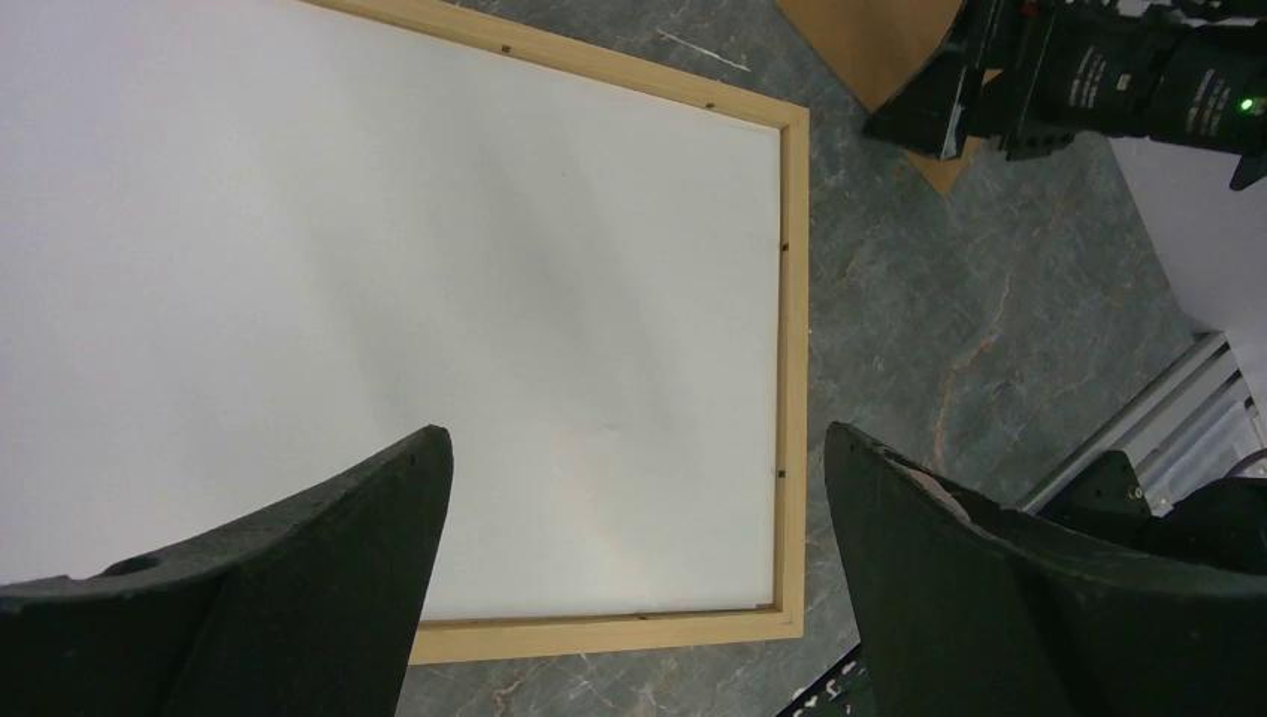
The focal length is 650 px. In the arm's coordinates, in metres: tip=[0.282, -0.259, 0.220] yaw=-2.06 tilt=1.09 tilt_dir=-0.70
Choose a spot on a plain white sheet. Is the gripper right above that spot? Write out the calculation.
Plain white sheet: pixel (366, 232)
Spot straight below the gripper: (492, 458)
Gap right in the image ≈ -0.068 m
Gap up in the image ≈ 0.115 m
Image right, in the arm's axes = (cos(yaw), sin(yaw)) = (cos(-2.06), sin(-2.06)) = (-0.470, -0.883)
Image up, in the arm's axes = (-sin(yaw), cos(yaw)) = (0.883, -0.470)
Move = gap right × image right + gap up × image up = -0.068 × (-0.470, -0.883) + 0.115 × (0.883, -0.470) = (0.134, 0.006) m
Goal = tip + move = (0.282, -0.259) + (0.134, 0.006) = (0.416, -0.253) m
Length of the move = √(0.134² + 0.006²) = 0.134 m
Lined up (within 0.02 m)? 0.134 ≥ 0.02, so no
